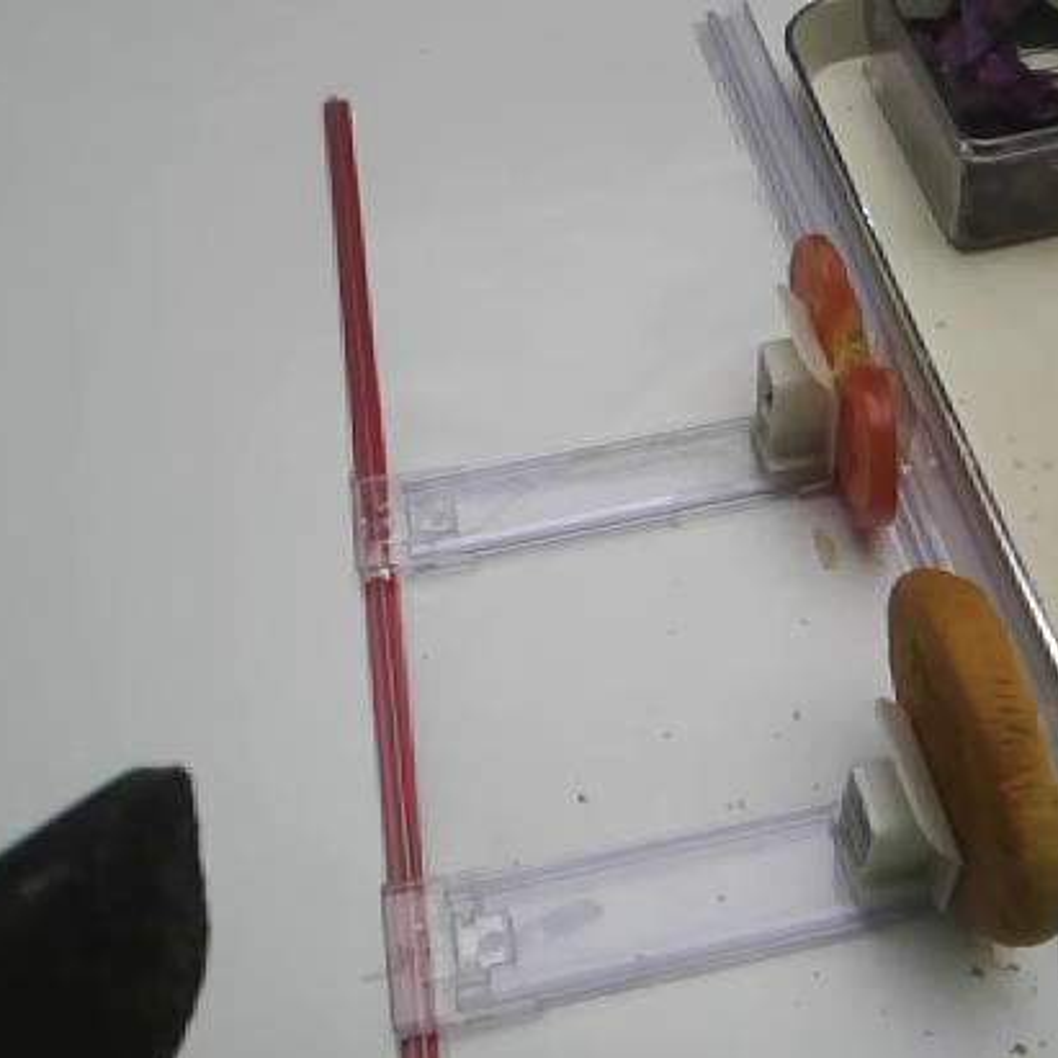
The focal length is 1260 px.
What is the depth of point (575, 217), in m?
0.484
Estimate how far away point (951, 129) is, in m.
0.430
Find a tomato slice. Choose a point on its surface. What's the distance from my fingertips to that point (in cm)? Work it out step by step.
Where the fingertips would meet: pixel (638, 848), depth ≈ 12.1 cm
Tomato slice: pixel (868, 392), depth ≈ 35.1 cm
Ahead = object depth − fingertip depth = 35.1 − 12.1 = 23.0 cm
Right of the fingertips ≈ 6.6 cm
Down from the fingertips ≈ -7.4 cm
Straight-line distance = √(ahead² + right² + down²) = √(23.0² + 6.6² + (-7.4)²) = 25.0 cm
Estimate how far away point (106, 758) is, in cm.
36.9
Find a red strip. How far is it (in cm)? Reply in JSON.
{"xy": [382, 593], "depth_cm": 39.4}
